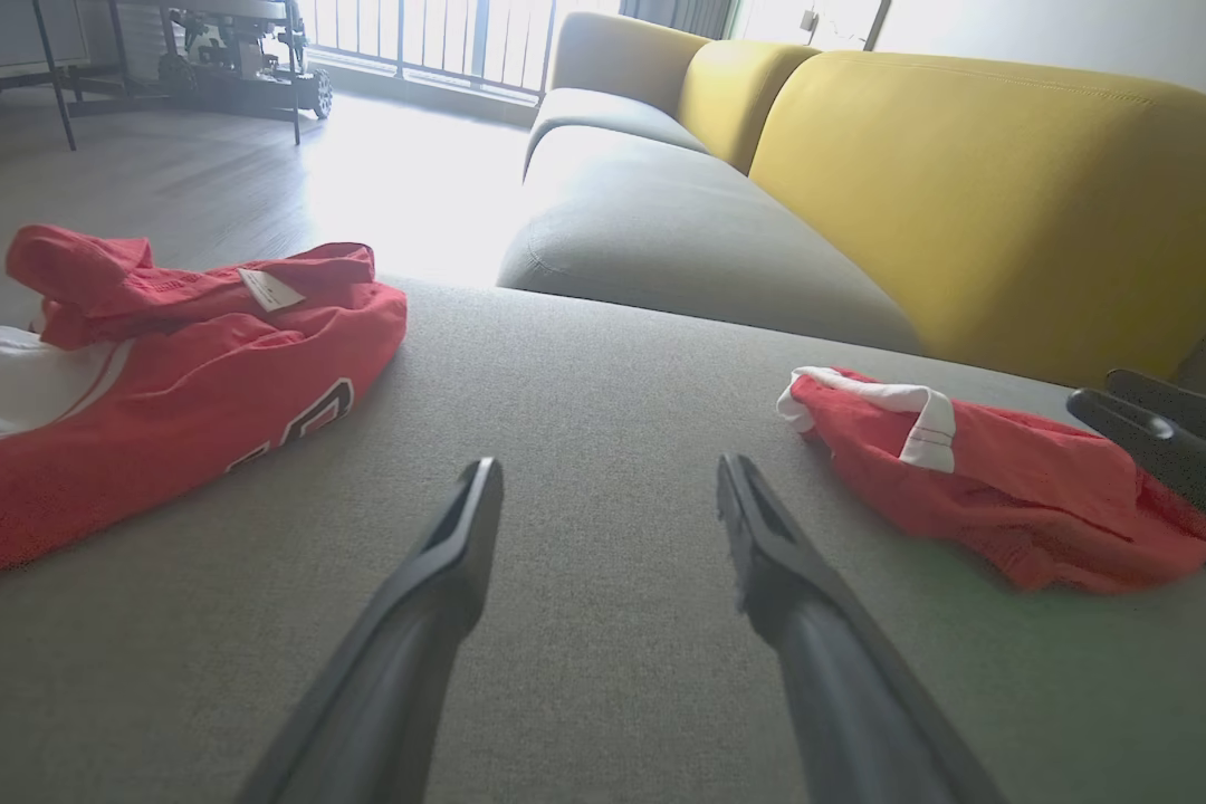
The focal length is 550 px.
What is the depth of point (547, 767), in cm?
16.9
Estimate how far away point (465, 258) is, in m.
1.413
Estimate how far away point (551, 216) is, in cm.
73.1
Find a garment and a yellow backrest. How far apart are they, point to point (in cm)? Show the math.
Garment: at (97, 414), depth ≈ 21.4 cm
Yellow backrest: at (1055, 202), depth ≈ 59.6 cm
Difference in the image plane ≈ 75.0 cm
Depth difference = 59.6 − 21.4 = 38.2 cm
Total distance = √(difference in the image plane² + depth difference²) = √(75.0² + 38.2²) = 84.2 cm
